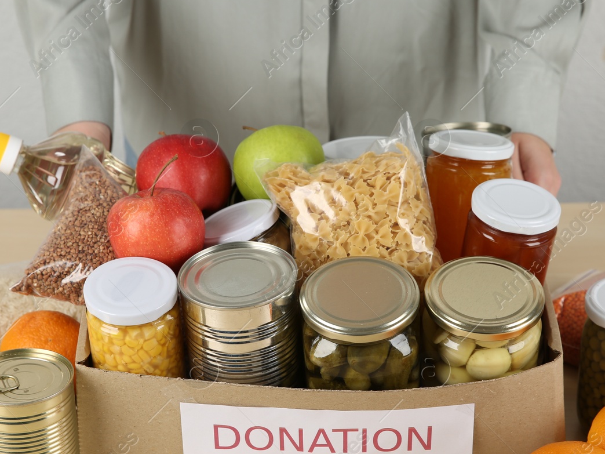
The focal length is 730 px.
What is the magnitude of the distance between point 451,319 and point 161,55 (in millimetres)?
806

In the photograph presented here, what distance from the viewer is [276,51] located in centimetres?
119

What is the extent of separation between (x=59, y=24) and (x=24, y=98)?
98cm

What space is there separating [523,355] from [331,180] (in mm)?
273

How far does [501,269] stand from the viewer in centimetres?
71

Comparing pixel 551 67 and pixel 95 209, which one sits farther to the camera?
pixel 551 67

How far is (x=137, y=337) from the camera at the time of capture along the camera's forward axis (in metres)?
0.66

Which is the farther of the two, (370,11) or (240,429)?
(370,11)

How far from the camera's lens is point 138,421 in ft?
2.30

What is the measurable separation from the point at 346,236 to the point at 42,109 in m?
1.49

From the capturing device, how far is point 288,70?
1.21 metres

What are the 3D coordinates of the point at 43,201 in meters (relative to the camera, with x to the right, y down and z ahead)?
(-0.32, -0.03, 0.90)

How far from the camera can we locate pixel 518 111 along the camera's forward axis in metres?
1.10

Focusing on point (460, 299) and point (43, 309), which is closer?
point (460, 299)

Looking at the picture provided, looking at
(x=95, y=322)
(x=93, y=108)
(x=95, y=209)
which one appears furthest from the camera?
(x=93, y=108)

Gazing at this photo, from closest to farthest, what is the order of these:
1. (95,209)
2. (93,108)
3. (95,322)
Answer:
(95,322)
(95,209)
(93,108)

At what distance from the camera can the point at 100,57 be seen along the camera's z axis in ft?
3.71

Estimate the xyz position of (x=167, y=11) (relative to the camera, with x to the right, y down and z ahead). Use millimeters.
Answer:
(-219, -350, 1204)

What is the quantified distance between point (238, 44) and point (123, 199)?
541mm

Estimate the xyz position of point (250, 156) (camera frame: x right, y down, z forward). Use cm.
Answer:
(-6, -8, 87)

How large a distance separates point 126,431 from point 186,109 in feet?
2.36

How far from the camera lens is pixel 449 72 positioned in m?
1.30

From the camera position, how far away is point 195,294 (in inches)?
26.6
